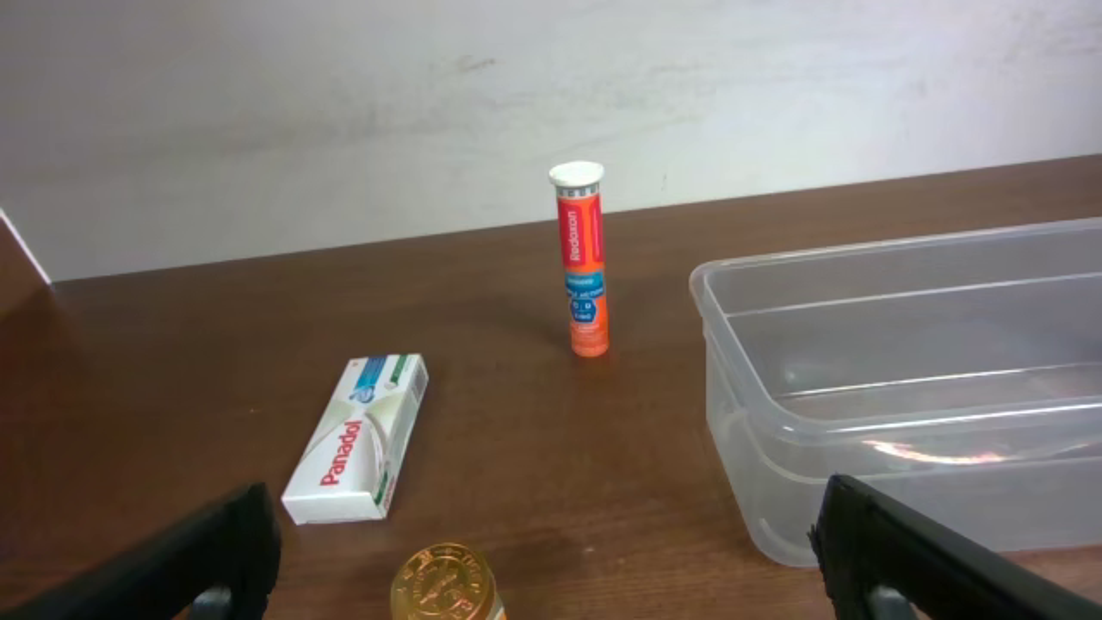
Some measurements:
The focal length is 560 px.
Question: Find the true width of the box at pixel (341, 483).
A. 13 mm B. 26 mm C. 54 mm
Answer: C

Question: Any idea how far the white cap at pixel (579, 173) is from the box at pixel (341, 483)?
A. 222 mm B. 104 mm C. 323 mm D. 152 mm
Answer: A

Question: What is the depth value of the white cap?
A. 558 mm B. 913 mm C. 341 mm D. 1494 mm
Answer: C

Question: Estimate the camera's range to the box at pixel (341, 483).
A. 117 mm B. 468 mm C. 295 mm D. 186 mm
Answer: C

